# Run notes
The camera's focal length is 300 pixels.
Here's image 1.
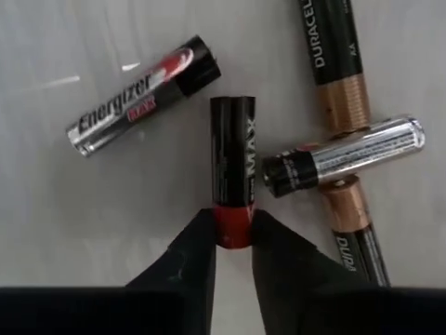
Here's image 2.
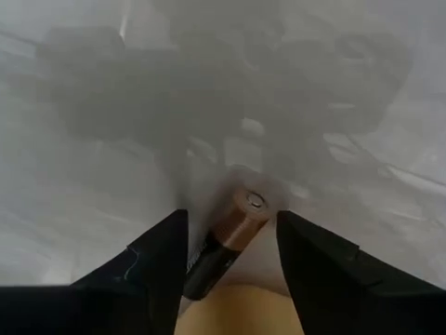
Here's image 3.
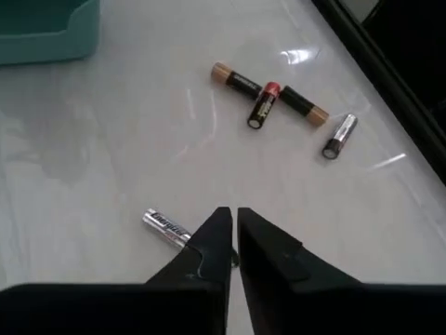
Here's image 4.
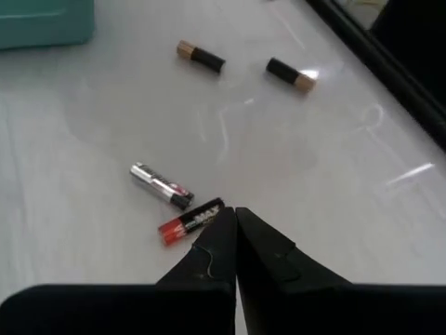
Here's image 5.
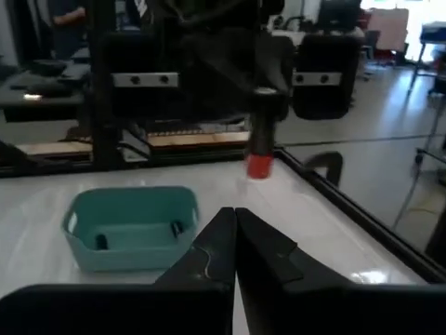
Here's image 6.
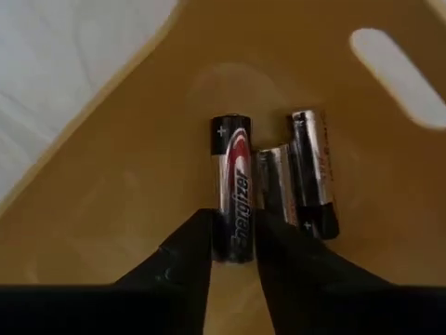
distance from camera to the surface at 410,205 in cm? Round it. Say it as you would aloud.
Thirteen centimetres.

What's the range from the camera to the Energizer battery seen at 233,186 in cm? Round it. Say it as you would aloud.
Ten centimetres.

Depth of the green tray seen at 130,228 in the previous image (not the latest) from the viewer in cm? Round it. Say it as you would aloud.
Forty-one centimetres.

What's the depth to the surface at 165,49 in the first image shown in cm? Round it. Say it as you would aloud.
Ten centimetres.

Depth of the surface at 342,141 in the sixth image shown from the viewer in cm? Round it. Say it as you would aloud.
Twelve centimetres.

